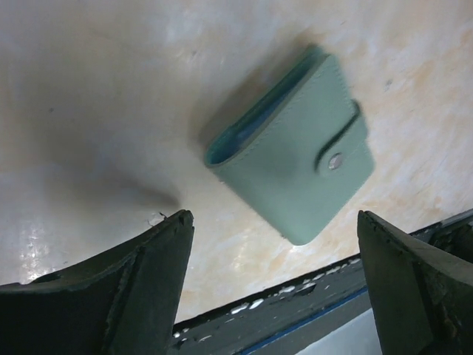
lateral offset of the wallet at (291, 151) from the gripper fingers? Answer in a sentence. Answer: Lining my fingers up with the wallet at (291, 151) takes a sideways move of 0.3 inches right.
Forward gap along the approach axis between gripper tips and the wallet at (291, 151)? Answer in a sentence. Answer: The gripper's remaining advance to be level with the wallet at (291, 151) is 1.0 inches.
